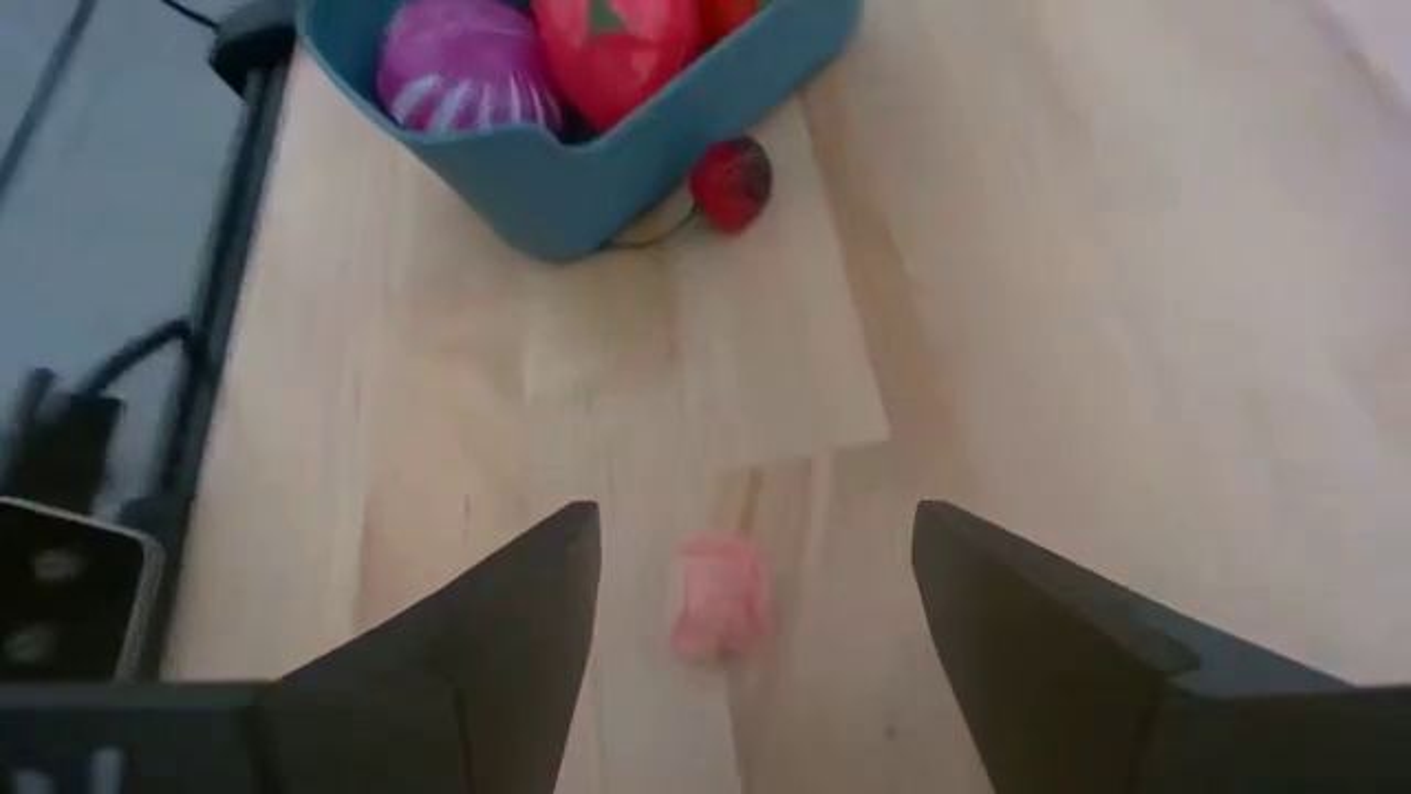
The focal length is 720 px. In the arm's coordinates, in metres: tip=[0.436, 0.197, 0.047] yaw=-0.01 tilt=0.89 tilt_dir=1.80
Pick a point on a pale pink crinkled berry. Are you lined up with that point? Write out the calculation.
Pale pink crinkled berry: pixel (722, 596)
Going straight down, the gripper lands at: (822, 601)
Offset right in the picture ≈ -0.018 m
Offset up in the picture ≈ -0.001 m
Picture right, in the arm's axes = (cos(yaw), sin(yaw)) = (cos(-0.01), sin(-0.01)) = (1.000, -0.010)
Picture up, in the arm's axes = (-sin(yaw), cos(yaw)) = (0.010, 1.000)
Move = offset right × picture right + offset up × picture up = -0.018 × (1.000, -0.010) + (-0.001) × (0.010, 1.000) = (-0.018, -0.001) m
Goal = tip + move = (0.436, 0.197) + (-0.018, -0.001) = (0.418, 0.196) m
Distance to move = √((-0.018)² + (-0.001)²) = 0.018 m
Lined up (within 0.02 m)? 0.018 < 0.02, so yes
